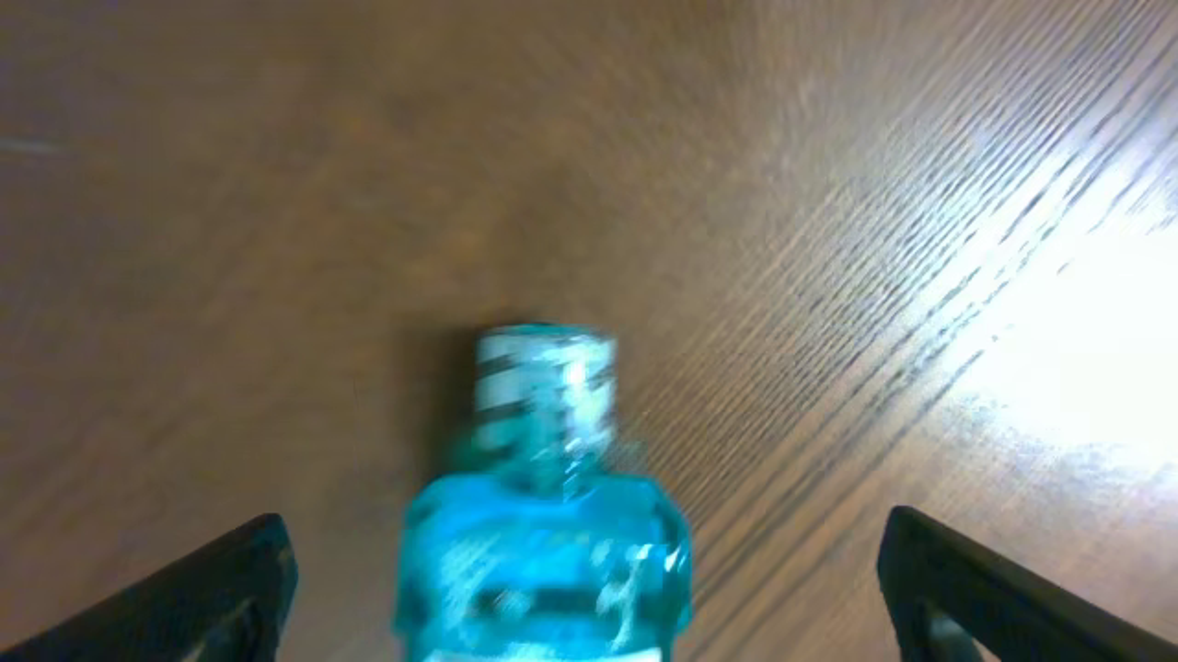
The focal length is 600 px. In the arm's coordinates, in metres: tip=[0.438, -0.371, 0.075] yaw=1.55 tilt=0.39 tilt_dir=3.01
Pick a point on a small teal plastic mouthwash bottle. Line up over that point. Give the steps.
Small teal plastic mouthwash bottle: at (545, 545)
Spot straight below the gripper: (577, 463)
Error right in the image ~ -0.007 m
Error up in the image ~ -0.019 m
Image right, in the arm's axes = (cos(yaw), sin(yaw)) = (cos(1.55), sin(1.55)) = (0.021, 1.000)
Image up, in the arm's axes = (-sin(yaw), cos(yaw)) = (-1.000, 0.021)
Move = error right * image right + error up * image up = -0.007 * (0.021, 1.000) + (-0.019) * (-1.000, 0.021) = (0.019, -0.007) m
Target = tip + move = (0.438, -0.371) + (0.019, -0.007) = (0.457, -0.378) m
Distance to move = sqrt(0.019**2 + (-0.007)**2) = 0.02025 m
Lined up before the move (within 0.02 m)? 0.02025 >= 0.02, so no
